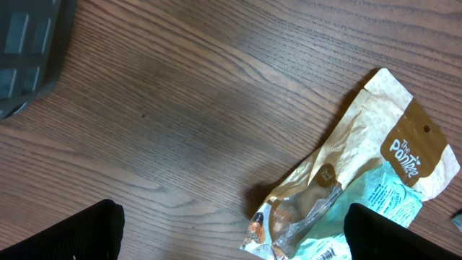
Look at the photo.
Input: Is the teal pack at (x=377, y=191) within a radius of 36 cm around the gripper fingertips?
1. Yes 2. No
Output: 1
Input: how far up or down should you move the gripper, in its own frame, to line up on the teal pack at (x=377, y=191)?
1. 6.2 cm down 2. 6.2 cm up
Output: 1
